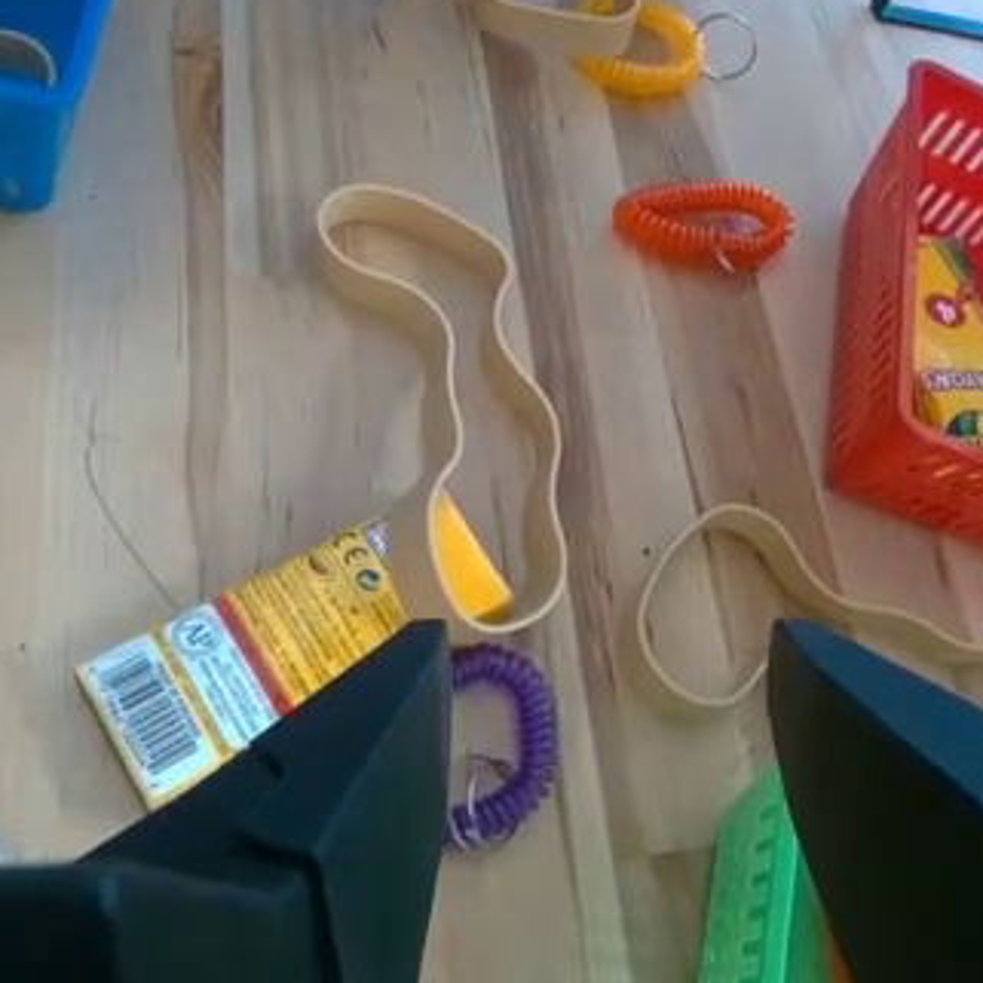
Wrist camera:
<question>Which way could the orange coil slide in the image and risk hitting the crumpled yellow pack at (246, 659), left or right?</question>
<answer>Left.</answer>
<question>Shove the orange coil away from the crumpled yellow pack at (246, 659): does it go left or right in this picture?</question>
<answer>Right.</answer>
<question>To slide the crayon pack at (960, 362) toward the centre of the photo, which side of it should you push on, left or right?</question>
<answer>Right.</answer>
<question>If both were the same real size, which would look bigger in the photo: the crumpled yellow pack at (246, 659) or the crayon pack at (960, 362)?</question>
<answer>The crumpled yellow pack.</answer>
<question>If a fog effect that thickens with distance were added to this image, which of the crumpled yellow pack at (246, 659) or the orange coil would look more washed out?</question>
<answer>The orange coil.</answer>
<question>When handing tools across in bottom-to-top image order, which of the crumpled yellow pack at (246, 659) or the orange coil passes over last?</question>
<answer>The orange coil.</answer>
